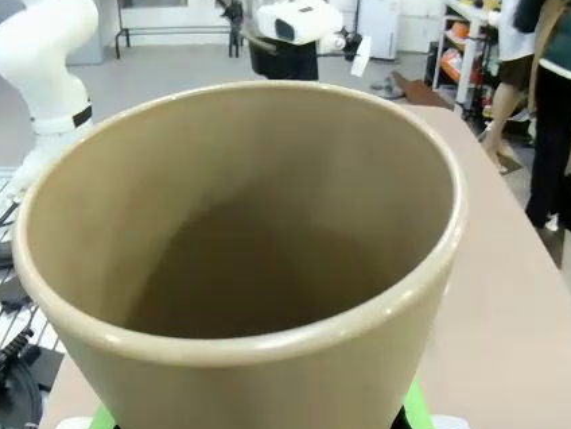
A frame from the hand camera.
the point at x=138, y=182 observed depth: 11.5 cm.
the point at x=151, y=239 depth estimate: 12.4 cm.
camera proximity the point at x=484, y=321 vs the point at x=164, y=3: The point at x=484, y=321.
true distance the point at x=164, y=3 to the point at x=216, y=99: 402.6 cm.
the point at x=307, y=49 distance to camera: 53.2 cm.
depth at the point at x=385, y=58: 377.6 cm.
lens-to-point at x=216, y=99 distance: 11.7 cm.
3D distance between the point at x=307, y=49 and the point at x=484, y=321: 36.3 cm.
